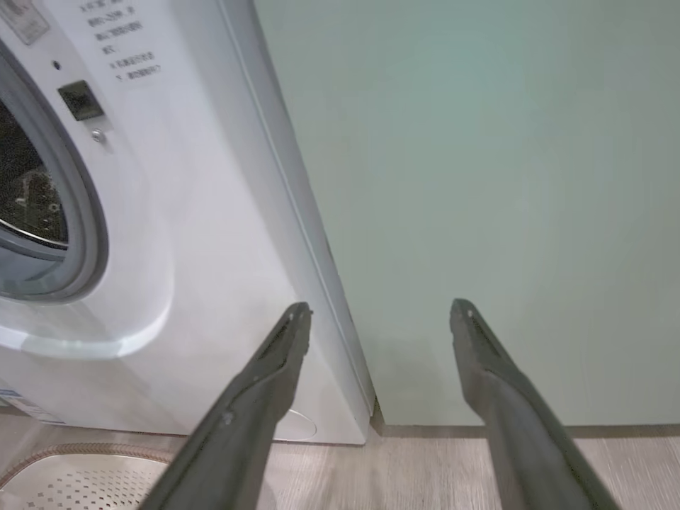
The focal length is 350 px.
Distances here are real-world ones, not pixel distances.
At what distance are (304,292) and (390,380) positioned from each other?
0.145m

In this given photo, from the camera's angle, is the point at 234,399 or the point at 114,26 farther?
the point at 114,26

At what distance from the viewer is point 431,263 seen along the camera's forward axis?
0.826 feet

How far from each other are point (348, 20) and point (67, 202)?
0.266 meters

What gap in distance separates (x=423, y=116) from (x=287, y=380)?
0.159 metres

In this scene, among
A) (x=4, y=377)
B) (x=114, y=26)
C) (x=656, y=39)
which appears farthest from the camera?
(x=4, y=377)

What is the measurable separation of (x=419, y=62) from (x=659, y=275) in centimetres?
22.7

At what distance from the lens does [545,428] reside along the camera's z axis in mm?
60

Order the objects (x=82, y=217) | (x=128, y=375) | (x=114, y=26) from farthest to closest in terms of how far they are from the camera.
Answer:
(x=128, y=375)
(x=82, y=217)
(x=114, y=26)

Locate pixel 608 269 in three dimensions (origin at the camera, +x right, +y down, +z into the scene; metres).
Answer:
(0.192, 0.011, 0.229)

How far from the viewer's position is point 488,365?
0.075 metres

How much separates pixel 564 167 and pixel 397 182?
9.9 cm

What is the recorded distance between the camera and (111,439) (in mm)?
614

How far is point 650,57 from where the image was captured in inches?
5.82

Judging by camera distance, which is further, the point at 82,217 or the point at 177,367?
the point at 177,367

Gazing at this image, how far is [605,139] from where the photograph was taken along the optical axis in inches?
6.91

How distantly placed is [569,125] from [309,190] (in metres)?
0.162

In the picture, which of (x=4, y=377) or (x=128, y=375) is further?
(x=4, y=377)

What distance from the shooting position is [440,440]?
48.1cm

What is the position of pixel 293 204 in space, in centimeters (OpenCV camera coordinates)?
(-3.4, -3.6, 25.6)

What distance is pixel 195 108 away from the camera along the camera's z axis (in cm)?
20.2

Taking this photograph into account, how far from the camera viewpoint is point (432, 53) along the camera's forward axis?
167 mm

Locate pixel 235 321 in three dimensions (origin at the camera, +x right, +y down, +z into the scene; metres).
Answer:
(-0.095, 0.061, 0.328)
